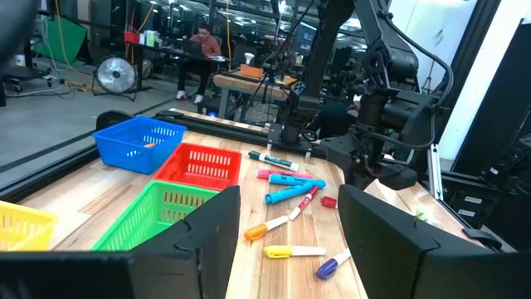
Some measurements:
How far past the fingertips, in the pointing direction, is the red basket at x=200, y=166 (metres)? Just the number. 0.373
Quick check: fingertips to the orange marker at x=257, y=232, along the approach axis, how far (metres)? Just the number. 0.221
How far are the fingers' ends from the blue marker at x=283, y=194 (metres)? Just the number. 0.377
Where's the red basket at x=200, y=166 relative to the claw, left or right? left
lateral offset of the orange marker at x=257, y=232 from the gripper fingers (metres)? Just the number. Use signs: + is right. -0.025
